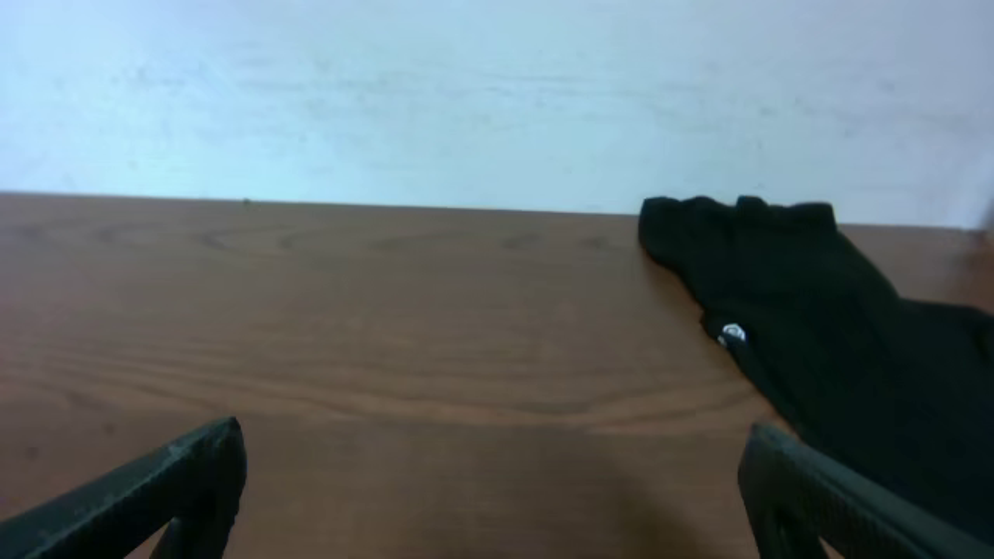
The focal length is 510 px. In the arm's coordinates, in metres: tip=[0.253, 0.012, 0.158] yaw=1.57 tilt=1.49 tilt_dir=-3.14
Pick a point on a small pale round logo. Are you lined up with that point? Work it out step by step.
Small pale round logo: pixel (730, 333)
Going straight down, the gripper lands: below the picture
Offset right in the picture ~ 0.180 m
Offset up in the picture ~ 0.256 m
Picture right, in the arm's axes = (cos(yaw), sin(yaw)) = (cos(1.57), sin(1.57)) = (0.001, 1.000)
Picture up, in the arm's axes = (-sin(yaw), cos(yaw)) = (-1.000, 0.001)
Move = offset right * picture right + offset up * picture up = 0.180 * (0.001, 1.000) + 0.256 * (-1.000, 0.001) = (-0.256, 0.180) m
Target = tip + move = (0.253, 0.012) + (-0.256, 0.180) = (-0.003, 0.192) m
Distance to move = sqrt((-0.256)**2 + 0.180**2) = 0.313 m
Lined up (within 0.02 m)? 0.313 >= 0.02, so no
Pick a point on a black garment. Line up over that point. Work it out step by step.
Black garment: pixel (841, 365)
Going straight down, the gripper lands: below the picture
Offset right in the picture ~ 0.243 m
Offset up in the picture ~ 0.216 m
Picture right, in the arm's axes = (cos(yaw), sin(yaw)) = (cos(1.57), sin(1.57)) = (0.001, 1.000)
Picture up, in the arm's axes = (-sin(yaw), cos(yaw)) = (-1.000, 0.001)
Move = offset right * picture right + offset up * picture up = 0.243 * (0.001, 1.000) + 0.216 * (-1.000, 0.001) = (-0.216, 0.243) m
Target = tip + move = (0.253, 0.012) + (-0.216, 0.243) = (0.037, 0.255) m
Distance to move = sqrt((-0.216)**2 + 0.243**2) = 0.325 m
Lined up before moving (within 0.02 m)? 0.325 >= 0.02, so no
